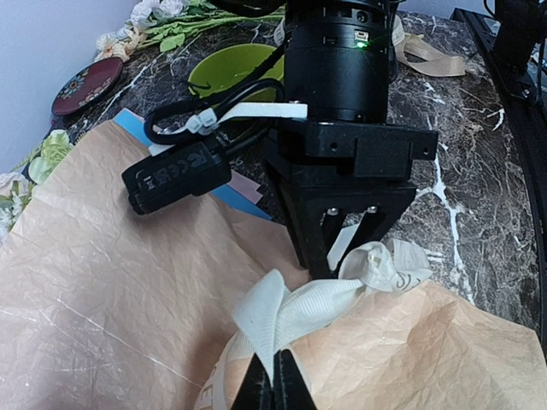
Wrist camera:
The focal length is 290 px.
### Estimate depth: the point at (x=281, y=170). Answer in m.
0.135

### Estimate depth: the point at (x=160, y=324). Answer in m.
0.137

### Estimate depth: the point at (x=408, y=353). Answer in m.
0.139

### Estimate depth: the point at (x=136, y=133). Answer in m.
0.333

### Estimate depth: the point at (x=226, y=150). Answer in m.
0.135

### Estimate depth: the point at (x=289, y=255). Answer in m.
0.214

